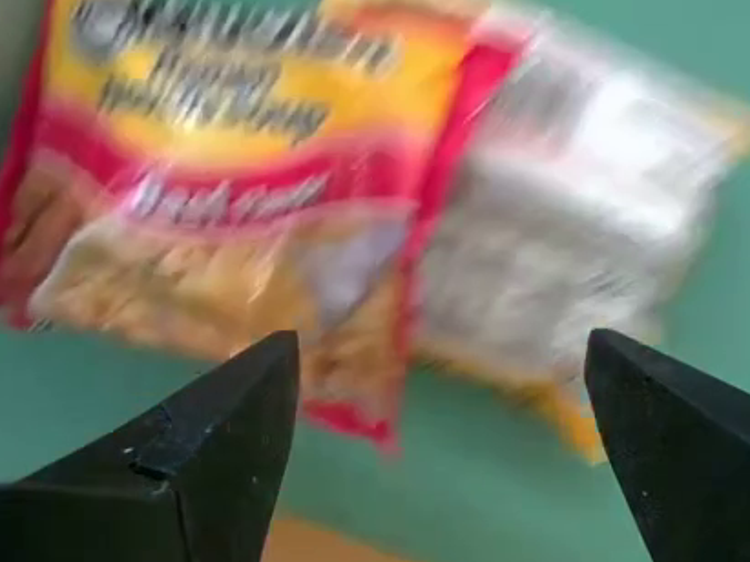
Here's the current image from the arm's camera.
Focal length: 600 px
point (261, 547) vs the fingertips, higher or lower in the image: lower
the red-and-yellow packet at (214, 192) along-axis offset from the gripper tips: 4.6 centimeters
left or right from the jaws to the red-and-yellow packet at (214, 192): left
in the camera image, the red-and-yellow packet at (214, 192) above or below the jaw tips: above
